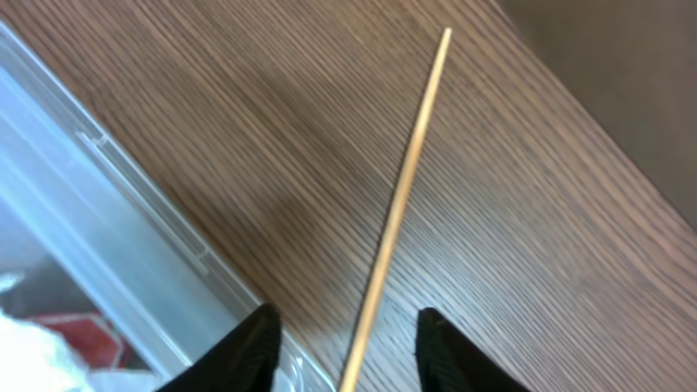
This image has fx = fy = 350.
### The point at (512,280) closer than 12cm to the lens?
No.

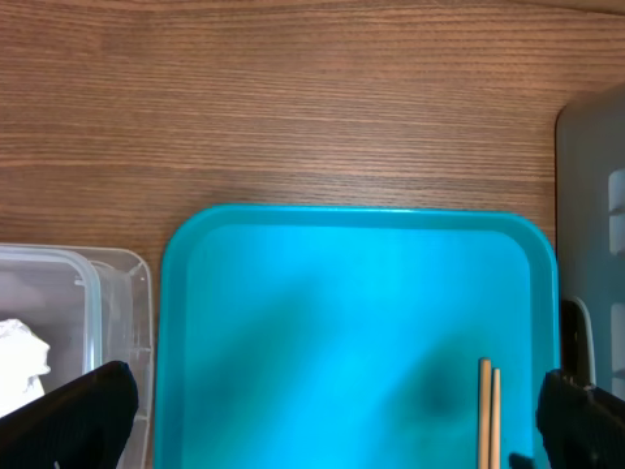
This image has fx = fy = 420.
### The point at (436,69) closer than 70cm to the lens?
Yes.

